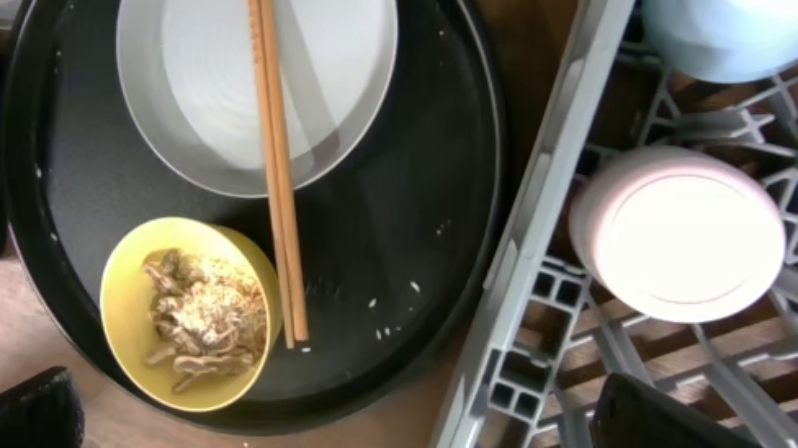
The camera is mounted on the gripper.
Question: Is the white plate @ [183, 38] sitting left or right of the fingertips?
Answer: Hmm, left.

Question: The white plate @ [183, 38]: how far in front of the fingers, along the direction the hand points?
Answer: Roughly 29.1 centimetres ahead of the tips.

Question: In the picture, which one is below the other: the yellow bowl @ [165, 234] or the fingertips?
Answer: The fingertips appear below the yellow bowl @ [165, 234] in the picture.

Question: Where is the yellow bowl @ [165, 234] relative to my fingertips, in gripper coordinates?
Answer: The gripper should go 10.6 centimetres to the left, 8.6 centimetres down and 22.4 centimetres forward.

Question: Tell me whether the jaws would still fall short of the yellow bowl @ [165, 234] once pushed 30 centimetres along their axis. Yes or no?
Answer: no

